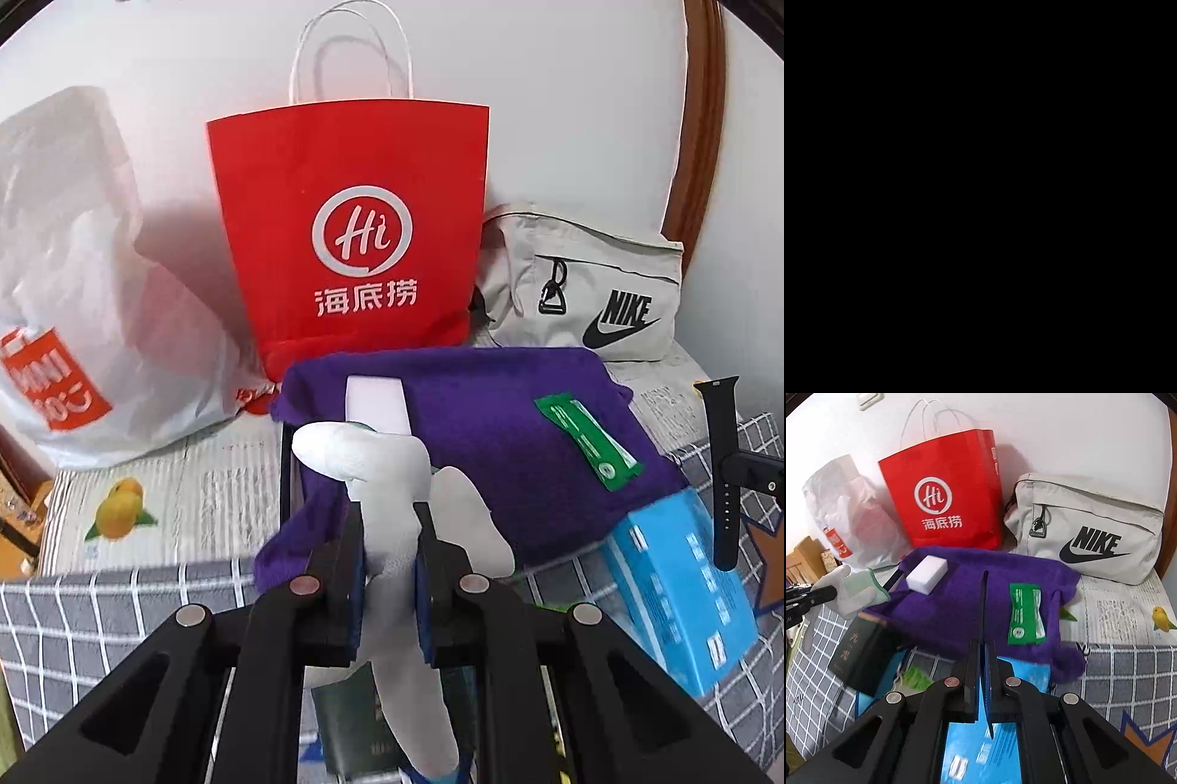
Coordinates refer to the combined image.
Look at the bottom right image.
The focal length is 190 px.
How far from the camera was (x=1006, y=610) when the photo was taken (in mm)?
299

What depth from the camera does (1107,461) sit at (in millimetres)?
286

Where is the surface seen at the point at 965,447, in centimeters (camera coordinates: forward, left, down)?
(25.3, 2.8, -24.5)

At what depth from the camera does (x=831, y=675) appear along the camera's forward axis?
0.25 metres

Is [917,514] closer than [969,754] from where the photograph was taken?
No

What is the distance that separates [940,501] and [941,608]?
0.703ft

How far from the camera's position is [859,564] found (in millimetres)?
417

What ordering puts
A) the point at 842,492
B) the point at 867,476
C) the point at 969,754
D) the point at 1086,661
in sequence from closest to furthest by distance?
the point at 969,754, the point at 1086,661, the point at 842,492, the point at 867,476

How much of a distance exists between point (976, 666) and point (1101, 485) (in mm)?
377

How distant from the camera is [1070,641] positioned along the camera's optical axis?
0.25m

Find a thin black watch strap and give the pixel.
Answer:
(985, 600)

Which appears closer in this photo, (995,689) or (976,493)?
(995,689)

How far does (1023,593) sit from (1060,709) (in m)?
0.26

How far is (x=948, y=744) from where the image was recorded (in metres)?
0.13

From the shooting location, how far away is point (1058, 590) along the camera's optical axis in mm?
272

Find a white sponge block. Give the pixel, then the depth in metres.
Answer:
[927,574], 0.350 metres

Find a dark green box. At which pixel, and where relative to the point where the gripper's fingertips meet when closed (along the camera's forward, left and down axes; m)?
(858, 655), offset (0.086, 0.181, 0.052)

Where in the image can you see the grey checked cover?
(1144,678)

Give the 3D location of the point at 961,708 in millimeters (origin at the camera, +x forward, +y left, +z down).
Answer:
(64, 9, 49)

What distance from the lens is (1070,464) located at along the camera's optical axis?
0.33m

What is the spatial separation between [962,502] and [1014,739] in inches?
14.81

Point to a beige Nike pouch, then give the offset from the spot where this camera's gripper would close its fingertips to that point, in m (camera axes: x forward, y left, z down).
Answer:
[1093, 528], offset (0.146, -0.194, -0.151)

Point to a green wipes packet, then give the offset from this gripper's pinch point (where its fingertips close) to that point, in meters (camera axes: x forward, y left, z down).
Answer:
(1027, 619), offset (0.148, -0.068, 0.004)
